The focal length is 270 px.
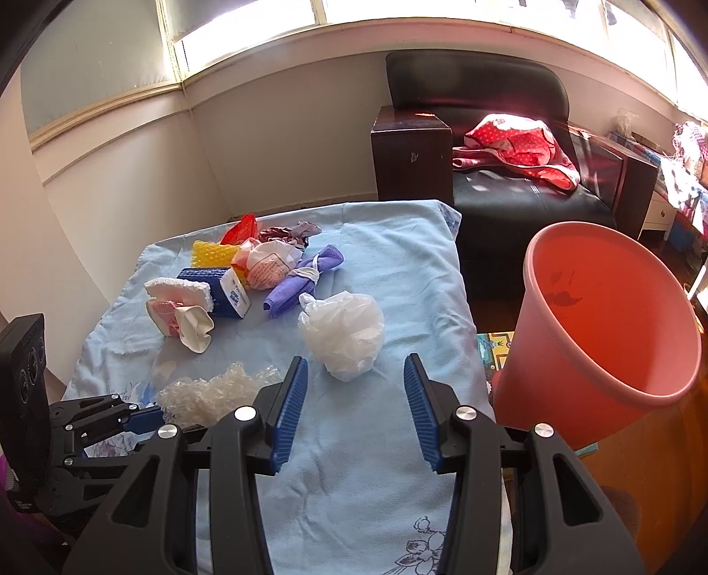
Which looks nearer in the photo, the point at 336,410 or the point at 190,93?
the point at 336,410

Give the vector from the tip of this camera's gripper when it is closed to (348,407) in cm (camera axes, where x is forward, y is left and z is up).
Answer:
(4.9, 0.5, -4.4)

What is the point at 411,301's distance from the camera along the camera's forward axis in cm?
24.4

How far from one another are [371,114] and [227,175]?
0.831m

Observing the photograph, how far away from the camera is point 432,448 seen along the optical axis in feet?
0.238

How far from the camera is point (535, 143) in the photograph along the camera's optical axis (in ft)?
2.156

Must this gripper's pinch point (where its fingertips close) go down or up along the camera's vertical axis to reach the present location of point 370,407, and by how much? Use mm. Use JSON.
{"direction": "down", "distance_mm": 43}

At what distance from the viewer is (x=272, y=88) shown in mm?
963

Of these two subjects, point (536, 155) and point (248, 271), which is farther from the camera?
point (536, 155)

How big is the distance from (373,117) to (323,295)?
114.2 cm

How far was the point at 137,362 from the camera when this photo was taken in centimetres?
23.7

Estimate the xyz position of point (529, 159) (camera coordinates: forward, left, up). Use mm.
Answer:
(685, -572, 433)

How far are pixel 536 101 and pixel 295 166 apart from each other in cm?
119.5

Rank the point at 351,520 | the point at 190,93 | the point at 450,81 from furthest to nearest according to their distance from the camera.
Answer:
1. the point at 190,93
2. the point at 450,81
3. the point at 351,520

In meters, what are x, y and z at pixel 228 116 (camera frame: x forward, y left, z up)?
(1.052, 0.634, 0.875)

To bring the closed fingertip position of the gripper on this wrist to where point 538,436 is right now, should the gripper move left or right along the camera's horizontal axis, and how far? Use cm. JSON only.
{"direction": "right", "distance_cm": 5.6}

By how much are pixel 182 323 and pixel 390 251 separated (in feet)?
0.757

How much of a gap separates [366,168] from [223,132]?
78.2cm

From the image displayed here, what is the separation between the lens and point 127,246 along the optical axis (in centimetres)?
77.0

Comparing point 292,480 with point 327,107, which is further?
point 327,107

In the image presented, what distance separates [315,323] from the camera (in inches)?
7.22

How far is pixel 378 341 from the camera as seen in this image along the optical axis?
186mm

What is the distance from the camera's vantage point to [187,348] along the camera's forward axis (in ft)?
0.805

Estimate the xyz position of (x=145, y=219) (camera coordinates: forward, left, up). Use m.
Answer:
(0.861, 0.872, 0.300)

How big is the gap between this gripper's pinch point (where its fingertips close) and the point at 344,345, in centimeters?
4.6

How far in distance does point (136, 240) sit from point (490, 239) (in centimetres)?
123.2

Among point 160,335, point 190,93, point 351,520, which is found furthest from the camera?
point 190,93
